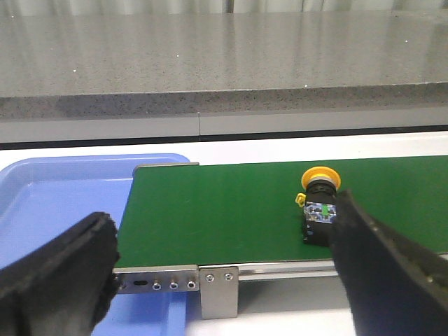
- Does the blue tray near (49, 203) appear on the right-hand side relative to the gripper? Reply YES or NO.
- NO
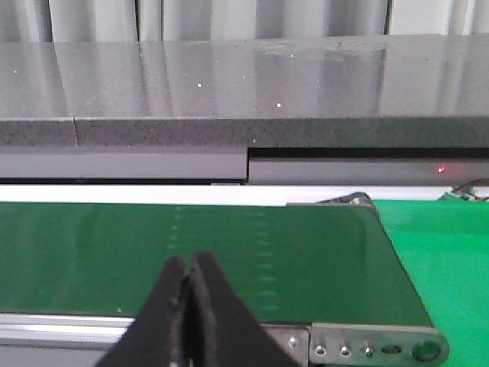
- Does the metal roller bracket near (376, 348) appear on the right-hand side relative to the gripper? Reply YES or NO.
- YES
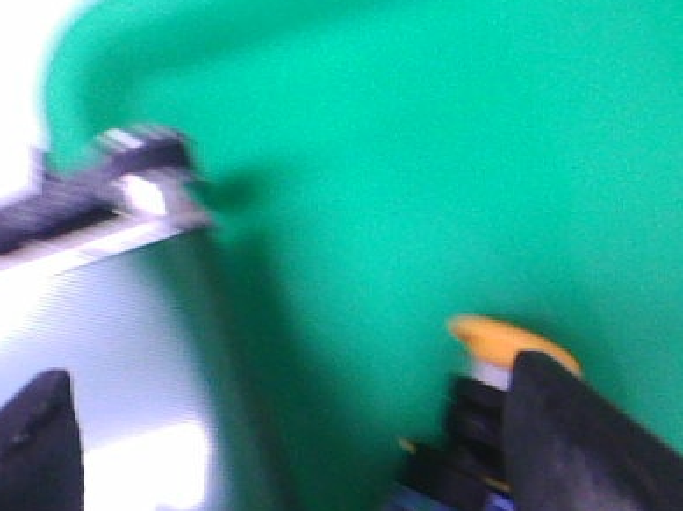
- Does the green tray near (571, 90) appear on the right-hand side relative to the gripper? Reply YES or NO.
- YES
